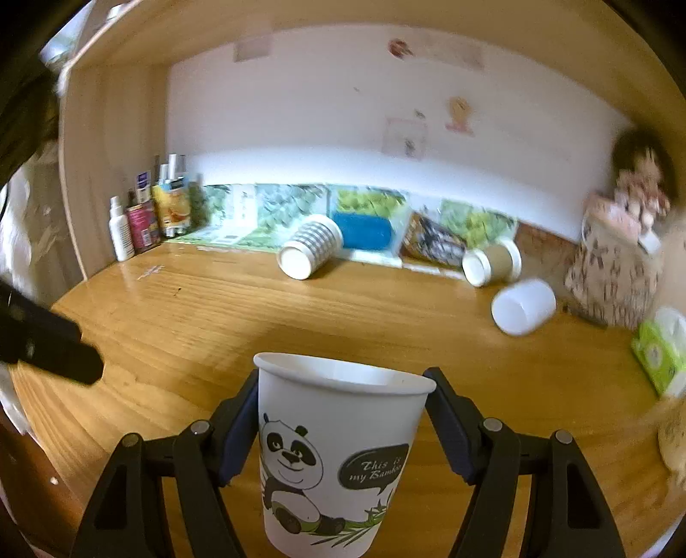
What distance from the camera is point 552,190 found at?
35.5cm

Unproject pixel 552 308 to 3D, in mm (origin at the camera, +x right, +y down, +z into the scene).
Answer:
(274, 9, 276)

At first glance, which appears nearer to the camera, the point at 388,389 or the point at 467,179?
the point at 388,389

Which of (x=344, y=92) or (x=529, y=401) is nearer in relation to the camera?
(x=529, y=401)

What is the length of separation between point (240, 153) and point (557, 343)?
642mm

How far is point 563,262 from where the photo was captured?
0.420m

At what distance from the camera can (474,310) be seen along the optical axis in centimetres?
32.8

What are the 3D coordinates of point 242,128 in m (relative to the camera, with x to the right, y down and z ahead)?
(-0.211, -0.348, 0.418)

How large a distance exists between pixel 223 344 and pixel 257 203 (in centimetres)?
36.2

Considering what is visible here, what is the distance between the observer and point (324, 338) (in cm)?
26.6

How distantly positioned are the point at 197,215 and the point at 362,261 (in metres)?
0.421

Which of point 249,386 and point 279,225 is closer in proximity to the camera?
point 249,386

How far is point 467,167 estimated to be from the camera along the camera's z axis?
385 millimetres

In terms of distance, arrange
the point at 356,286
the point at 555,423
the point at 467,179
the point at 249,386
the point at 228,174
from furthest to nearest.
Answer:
1. the point at 228,174
2. the point at 467,179
3. the point at 356,286
4. the point at 555,423
5. the point at 249,386

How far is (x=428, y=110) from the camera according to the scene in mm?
346

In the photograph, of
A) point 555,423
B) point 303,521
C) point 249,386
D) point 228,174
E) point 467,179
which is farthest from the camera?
point 228,174

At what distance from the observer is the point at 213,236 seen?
19.33 inches

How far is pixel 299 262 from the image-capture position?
0.344 metres

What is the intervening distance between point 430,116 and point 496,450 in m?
0.472

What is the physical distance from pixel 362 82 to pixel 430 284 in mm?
367

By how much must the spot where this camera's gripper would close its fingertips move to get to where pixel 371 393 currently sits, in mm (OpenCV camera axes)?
(5, -12, -61)

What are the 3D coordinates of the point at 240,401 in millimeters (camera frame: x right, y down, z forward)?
(-39, 36, 86)

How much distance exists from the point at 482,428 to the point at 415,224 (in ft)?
1.200

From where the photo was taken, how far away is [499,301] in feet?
0.934

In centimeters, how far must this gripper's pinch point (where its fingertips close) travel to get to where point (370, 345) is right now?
13.6

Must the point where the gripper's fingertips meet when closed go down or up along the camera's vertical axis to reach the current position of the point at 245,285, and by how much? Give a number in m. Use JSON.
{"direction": "up", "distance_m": 0.060}

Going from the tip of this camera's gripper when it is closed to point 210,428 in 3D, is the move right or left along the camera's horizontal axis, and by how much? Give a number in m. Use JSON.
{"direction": "left", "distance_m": 0.045}
